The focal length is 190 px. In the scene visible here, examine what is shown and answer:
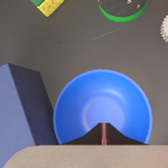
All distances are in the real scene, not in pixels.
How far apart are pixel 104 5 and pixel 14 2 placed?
0.145 metres

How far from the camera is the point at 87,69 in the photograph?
25.6 cm

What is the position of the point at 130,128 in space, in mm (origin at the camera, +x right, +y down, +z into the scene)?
(58, 55, 231)

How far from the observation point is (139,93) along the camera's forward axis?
211 millimetres

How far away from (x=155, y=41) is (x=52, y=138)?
0.178m

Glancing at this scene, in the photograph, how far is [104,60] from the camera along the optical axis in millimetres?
251

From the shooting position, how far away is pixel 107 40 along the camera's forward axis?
0.252 meters

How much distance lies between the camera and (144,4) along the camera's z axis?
0.225 meters

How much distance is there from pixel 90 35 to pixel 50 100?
0.106 meters

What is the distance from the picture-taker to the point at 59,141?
22.4 cm

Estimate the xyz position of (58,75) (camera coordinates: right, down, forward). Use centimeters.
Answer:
(-3.5, -1.1, 26.5)

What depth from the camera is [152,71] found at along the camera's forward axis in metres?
0.236

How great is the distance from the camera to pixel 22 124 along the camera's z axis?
19.4 cm
